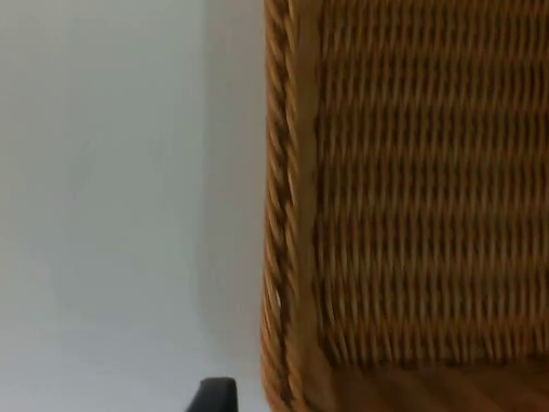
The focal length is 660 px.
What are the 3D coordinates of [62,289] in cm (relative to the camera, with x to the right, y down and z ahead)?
(-10.0, 3.9, 30.9)

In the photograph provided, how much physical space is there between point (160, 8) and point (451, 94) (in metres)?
0.150

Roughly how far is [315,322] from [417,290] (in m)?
0.053

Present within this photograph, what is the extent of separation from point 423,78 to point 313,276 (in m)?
0.112

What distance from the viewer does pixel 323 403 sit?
26.9cm

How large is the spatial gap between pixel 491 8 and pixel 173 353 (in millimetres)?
232

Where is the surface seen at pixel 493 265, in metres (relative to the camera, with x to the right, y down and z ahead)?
(0.107, 0.029, 0.327)

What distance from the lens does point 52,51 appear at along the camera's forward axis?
12.83 inches

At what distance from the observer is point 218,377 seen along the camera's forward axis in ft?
1.018

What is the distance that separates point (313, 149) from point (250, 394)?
120 millimetres

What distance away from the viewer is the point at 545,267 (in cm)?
33.0

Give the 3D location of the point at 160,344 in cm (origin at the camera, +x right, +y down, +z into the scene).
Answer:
(-5.4, 6.5, 31.0)

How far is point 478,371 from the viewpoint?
314 mm

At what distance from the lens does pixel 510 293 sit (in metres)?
0.327

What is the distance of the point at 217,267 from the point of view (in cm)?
31.9

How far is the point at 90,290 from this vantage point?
12.20 inches

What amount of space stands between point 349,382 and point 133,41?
19.4cm

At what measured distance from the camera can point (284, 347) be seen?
10.74 inches
